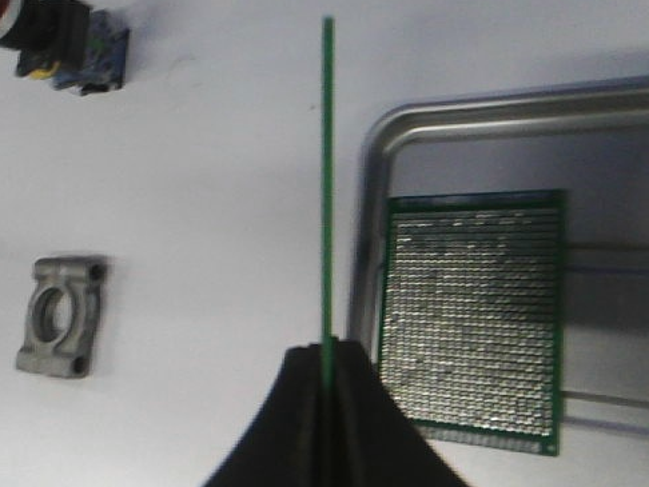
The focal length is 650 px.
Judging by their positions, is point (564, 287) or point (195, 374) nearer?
point (564, 287)

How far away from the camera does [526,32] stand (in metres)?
0.21

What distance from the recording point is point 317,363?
0.345ft

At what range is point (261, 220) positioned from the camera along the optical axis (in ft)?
0.85

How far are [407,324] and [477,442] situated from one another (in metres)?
0.04

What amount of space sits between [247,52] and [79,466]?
191mm

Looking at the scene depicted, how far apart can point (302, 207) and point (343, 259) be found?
0.091 feet

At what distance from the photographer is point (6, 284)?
330mm

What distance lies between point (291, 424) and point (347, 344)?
1.12 inches

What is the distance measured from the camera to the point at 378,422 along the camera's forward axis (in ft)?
0.29

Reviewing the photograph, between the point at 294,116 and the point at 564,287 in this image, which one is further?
the point at 294,116

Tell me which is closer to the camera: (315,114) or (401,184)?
(401,184)

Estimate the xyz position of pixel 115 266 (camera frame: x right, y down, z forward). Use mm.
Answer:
(-94, 10, 295)

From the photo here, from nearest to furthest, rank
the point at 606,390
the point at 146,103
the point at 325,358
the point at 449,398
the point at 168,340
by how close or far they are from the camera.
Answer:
the point at 325,358 → the point at 606,390 → the point at 449,398 → the point at 168,340 → the point at 146,103

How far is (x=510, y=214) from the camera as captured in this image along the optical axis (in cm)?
20.5

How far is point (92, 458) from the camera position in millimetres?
283

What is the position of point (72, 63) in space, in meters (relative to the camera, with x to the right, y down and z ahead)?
(-0.112, -0.080, 0.289)

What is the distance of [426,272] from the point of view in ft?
0.71

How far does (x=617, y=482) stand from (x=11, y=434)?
0.26 meters

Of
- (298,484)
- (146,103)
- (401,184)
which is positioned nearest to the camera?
(298,484)

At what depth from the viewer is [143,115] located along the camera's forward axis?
0.30m

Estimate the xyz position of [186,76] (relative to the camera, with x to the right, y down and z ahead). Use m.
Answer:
(-0.062, -0.075, 0.291)

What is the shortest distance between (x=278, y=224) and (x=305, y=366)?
15.3 centimetres
